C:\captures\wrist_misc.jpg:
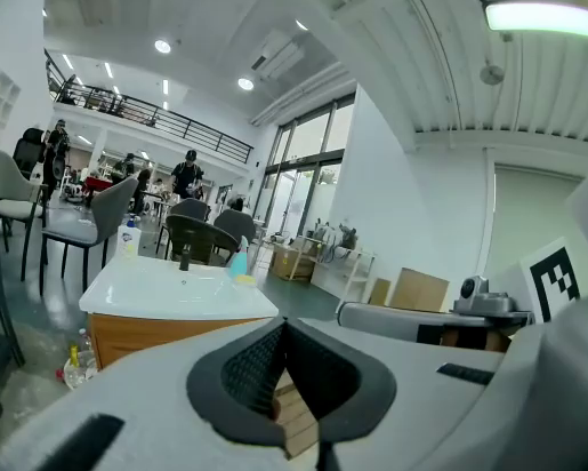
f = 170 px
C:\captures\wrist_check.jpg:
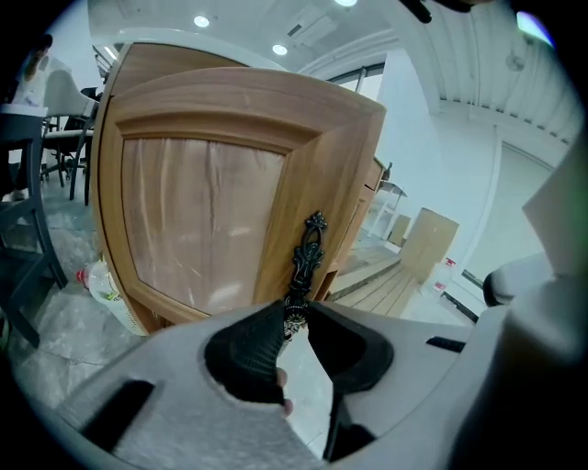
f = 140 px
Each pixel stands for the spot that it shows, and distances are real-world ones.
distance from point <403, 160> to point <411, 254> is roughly 5.0 ft
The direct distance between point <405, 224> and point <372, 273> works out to 4.8 ft.
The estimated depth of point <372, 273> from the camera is 3.0 ft.
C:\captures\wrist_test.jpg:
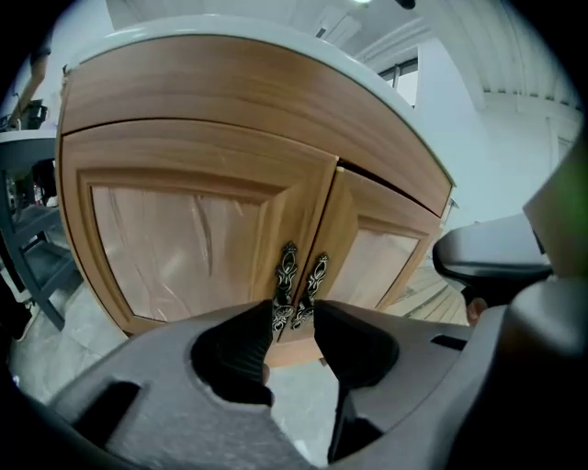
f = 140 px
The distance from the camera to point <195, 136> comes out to 0.2 ft.
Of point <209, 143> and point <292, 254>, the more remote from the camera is point <292, 254>.
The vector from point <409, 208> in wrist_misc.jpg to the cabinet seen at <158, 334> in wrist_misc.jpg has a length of 8.7 ft.
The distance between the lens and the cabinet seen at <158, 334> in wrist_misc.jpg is 1.2 ft.
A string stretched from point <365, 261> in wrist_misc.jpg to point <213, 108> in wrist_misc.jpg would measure 22.9 ft.
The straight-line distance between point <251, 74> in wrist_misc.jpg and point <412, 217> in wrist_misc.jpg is 19.1 ft.
